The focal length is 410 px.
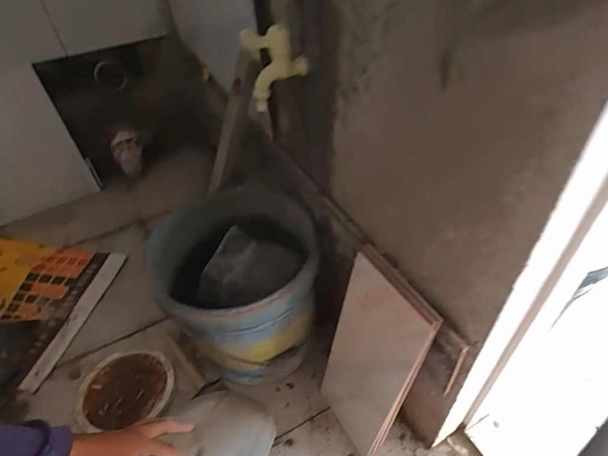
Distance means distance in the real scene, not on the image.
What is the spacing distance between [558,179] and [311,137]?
487mm

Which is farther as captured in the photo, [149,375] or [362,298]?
[149,375]

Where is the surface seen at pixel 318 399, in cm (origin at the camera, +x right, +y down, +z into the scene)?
(3.2, 36.1, 82.4)

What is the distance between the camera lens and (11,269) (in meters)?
1.195

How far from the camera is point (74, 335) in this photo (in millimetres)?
995

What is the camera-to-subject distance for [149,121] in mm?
1346

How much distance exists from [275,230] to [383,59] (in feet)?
1.457

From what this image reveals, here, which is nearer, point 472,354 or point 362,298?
point 472,354

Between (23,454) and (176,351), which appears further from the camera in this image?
(176,351)

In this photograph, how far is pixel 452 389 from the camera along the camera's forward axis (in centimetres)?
57.2

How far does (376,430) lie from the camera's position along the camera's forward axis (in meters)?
0.657

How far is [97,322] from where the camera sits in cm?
101.5

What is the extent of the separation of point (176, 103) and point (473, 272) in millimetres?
1103

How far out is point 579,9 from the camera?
0.260m

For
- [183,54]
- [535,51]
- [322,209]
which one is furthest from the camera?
[183,54]

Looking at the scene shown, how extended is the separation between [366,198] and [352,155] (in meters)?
0.068

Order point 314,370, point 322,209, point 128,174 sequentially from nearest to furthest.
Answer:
point 322,209
point 314,370
point 128,174

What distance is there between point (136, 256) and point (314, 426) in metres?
0.682

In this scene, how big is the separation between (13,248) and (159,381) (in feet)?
2.273

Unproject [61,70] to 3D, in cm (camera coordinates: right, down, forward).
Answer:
(-68.1, -44.0, 124.5)

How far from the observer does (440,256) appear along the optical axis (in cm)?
49.2

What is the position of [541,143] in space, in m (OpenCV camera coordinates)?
(0.189, -0.067, 0.319)

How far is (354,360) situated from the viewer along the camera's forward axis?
681 mm
